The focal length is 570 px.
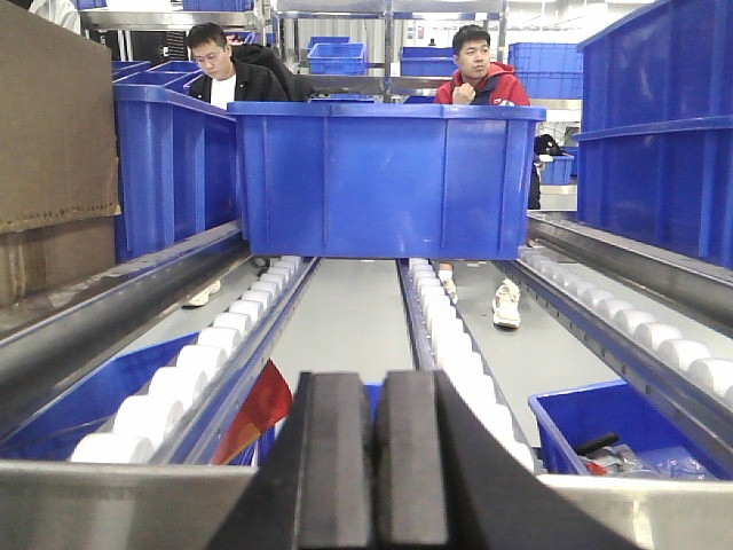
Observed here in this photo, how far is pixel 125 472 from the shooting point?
178 mm

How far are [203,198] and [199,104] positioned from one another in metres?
0.113

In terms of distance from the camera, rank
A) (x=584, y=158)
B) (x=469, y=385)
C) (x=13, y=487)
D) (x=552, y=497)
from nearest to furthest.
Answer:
(x=552, y=497) < (x=13, y=487) < (x=469, y=385) < (x=584, y=158)

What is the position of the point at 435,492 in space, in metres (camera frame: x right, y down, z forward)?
(0.010, 0.033, 0.080)

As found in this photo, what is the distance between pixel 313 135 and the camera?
2.060 ft

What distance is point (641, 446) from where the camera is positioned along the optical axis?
113.1 cm

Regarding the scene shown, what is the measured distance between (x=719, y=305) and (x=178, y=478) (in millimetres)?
469

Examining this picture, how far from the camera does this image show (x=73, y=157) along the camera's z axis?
0.448 metres

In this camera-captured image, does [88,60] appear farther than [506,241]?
No

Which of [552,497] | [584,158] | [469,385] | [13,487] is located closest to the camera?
[552,497]

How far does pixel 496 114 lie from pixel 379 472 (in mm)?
587

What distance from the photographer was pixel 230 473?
0.590ft

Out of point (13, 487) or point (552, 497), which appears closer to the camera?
point (552, 497)

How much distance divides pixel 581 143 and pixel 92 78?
30.86 inches

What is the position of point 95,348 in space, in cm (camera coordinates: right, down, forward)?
(-17.6, 6.1, 37.3)

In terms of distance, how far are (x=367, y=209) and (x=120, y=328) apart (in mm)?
322

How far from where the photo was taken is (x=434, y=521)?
2.96 inches

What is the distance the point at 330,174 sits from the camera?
25.22 inches

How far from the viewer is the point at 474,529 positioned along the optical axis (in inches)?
2.69

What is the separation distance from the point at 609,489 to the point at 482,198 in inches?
19.48

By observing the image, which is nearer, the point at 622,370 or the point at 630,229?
the point at 622,370

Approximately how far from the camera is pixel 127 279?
418mm

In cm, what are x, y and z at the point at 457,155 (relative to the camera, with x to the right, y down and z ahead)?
(10.3, -11.3, 63.6)
